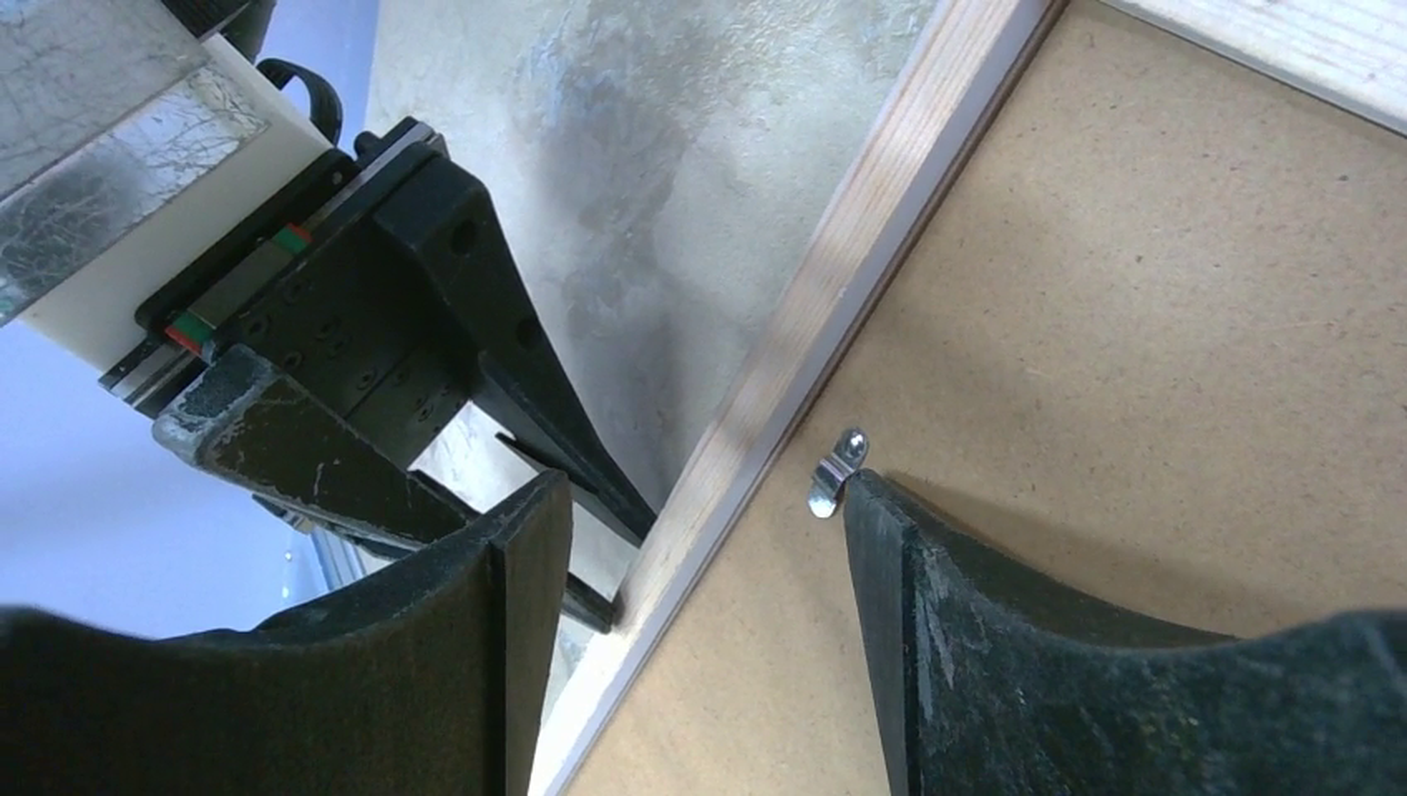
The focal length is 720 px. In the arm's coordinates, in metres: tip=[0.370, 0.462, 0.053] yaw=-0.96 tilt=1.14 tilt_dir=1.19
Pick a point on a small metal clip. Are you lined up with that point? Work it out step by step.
Small metal clip: pixel (818, 501)
Where the gripper would land if it went straight down: (802, 473)
Error right in the picture ≈ 0.007 m
Error up in the picture ≈ -0.005 m
Picture right, in the arm's axes = (cos(yaw), sin(yaw)) = (cos(-0.96), sin(-0.96)) = (0.574, -0.819)
Picture up, in the arm's axes = (-sin(yaw), cos(yaw)) = (0.819, 0.574)
Move = error right · picture right + error up · picture up = 0.007 · (0.574, -0.819) + (-0.005) · (0.819, 0.574) = (0.000, -0.009) m
Goal = tip + move = (0.370, 0.462) + (0.000, -0.009) = (0.370, 0.453) m
Distance to move = √(0.000² + (-0.009)²) = 0.009 m
Lined up (within 0.02 m)? 0.009 < 0.02, so yes
